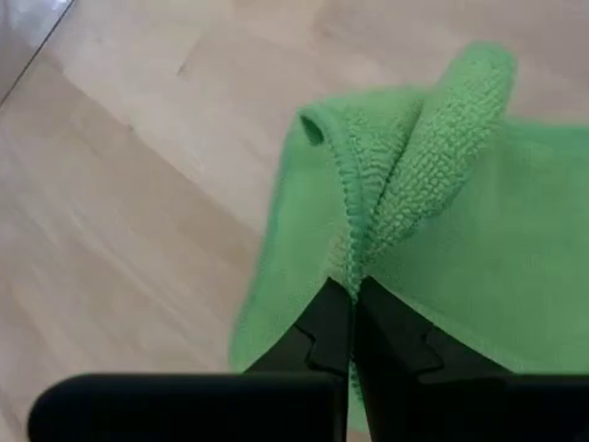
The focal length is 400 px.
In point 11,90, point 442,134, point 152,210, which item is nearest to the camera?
point 442,134

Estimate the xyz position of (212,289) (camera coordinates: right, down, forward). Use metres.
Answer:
(-0.044, 0.037, 0.218)

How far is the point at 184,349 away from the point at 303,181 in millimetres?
111

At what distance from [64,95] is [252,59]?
15.4cm

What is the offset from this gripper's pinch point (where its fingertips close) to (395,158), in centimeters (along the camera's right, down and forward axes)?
(1.6, -3.8, 0.9)

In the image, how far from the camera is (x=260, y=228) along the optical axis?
0.700 feet

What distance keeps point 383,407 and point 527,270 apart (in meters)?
0.118

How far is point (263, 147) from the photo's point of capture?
22.2 centimetres

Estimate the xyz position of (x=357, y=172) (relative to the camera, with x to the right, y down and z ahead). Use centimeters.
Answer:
(1.8, -1.4, 11.3)

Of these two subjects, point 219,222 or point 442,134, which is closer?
point 442,134

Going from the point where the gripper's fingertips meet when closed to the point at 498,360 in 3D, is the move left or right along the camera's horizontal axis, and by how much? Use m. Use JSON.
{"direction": "right", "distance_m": 0.068}

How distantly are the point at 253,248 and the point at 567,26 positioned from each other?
0.598 feet

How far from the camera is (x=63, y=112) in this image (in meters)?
0.291

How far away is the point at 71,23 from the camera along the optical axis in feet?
1.008

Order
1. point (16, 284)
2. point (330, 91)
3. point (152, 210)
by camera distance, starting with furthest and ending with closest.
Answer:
point (16, 284) > point (152, 210) > point (330, 91)

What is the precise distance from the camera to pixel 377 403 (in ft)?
0.251

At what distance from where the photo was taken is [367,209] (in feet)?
0.357

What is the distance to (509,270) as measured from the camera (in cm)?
16.2

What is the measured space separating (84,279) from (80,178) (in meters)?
0.069

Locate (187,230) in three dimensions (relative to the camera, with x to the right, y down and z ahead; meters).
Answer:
(-0.062, 0.005, 0.231)

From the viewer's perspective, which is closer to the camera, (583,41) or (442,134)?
(442,134)

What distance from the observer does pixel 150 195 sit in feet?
0.806

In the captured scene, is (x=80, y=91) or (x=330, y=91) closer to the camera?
(x=330, y=91)

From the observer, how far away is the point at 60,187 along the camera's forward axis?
27.7 cm

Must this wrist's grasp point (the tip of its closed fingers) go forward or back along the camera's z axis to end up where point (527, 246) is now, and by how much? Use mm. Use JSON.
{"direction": "forward", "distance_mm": 52}

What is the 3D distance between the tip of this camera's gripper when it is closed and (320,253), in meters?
0.081

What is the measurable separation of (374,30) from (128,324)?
0.215m
